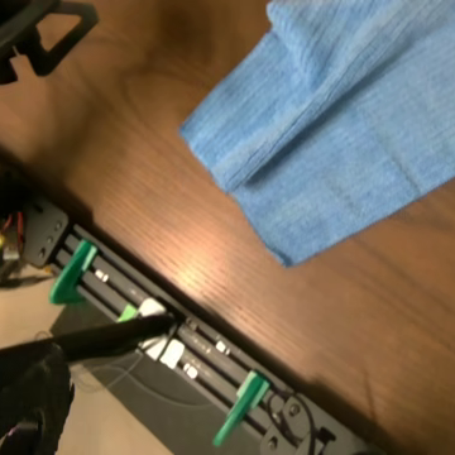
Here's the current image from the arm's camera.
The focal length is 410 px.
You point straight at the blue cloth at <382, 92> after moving 11.7 cm to the right and 2.2 cm up.
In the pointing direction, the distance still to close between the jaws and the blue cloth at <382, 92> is 35.4 cm.
